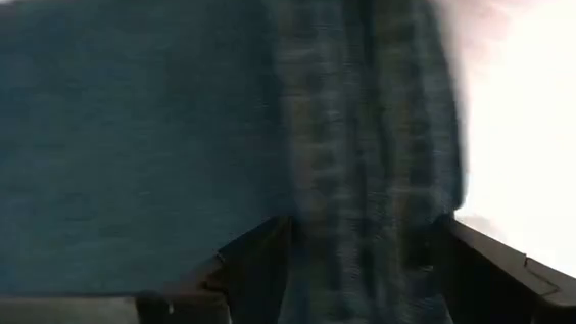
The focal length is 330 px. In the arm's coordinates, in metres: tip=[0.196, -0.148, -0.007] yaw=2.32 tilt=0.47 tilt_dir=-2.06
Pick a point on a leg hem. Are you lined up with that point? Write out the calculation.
Leg hem: pixel (357, 140)
Going straight down, the gripper lands at: (359, 228)
Gap right in the image ≈ 0.000 m
Gap up in the image ≈ 0.029 m
Image right, in the arm's axes = (cos(yaw), sin(yaw)) = (cos(2.32), sin(2.32)) = (-0.681, 0.732)
Image up, in the arm's axes = (-sin(yaw), cos(yaw)) = (-0.732, -0.681)
Move = gap right × image right + gap up × image up = 0.000 × (-0.681, 0.732) + 0.029 × (-0.732, -0.681) = (-0.021, -0.020) m
New position = tip + move = (0.196, -0.148) + (-0.021, -0.020) = (0.175, -0.168) m
Length of the move = √((-0.021)² + (-0.020)²) = 0.029 m
Lined up (within 0.02 m)? 0.029 ≥ 0.02, so no
